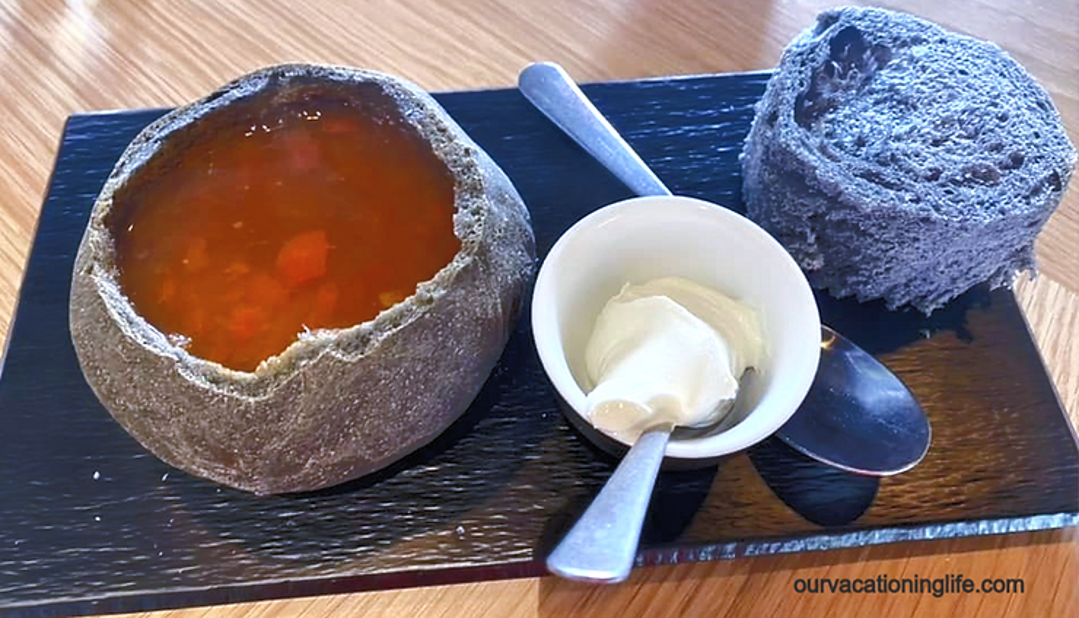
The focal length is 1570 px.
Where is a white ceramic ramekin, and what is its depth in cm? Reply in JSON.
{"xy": [699, 261], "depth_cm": 48.8}
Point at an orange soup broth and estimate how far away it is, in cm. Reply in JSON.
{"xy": [285, 231], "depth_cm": 47.1}
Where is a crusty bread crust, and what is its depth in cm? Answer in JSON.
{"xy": [324, 368], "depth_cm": 43.1}
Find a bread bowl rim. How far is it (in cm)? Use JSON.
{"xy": [314, 338], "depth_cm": 43.3}
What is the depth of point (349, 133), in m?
0.486
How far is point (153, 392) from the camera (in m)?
0.440
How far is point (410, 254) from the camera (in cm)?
46.4
